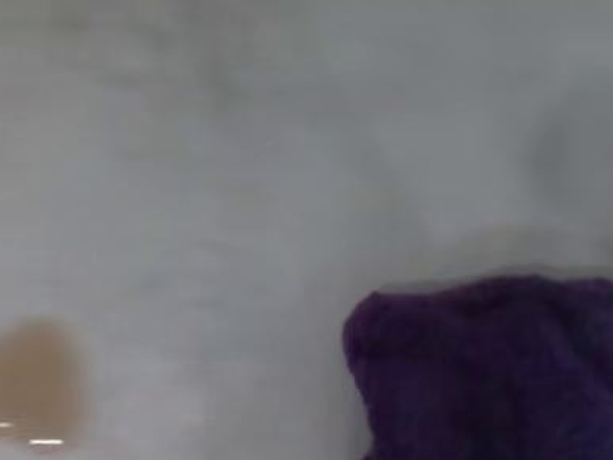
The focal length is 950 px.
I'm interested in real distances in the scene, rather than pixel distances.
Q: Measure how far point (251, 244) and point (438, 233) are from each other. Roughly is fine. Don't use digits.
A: Forty-two millimetres
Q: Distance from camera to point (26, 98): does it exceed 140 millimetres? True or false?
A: True
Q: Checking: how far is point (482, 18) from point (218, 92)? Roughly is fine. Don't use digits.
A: Sixty-two millimetres
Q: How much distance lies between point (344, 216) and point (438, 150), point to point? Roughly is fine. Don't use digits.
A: Twenty-six millimetres
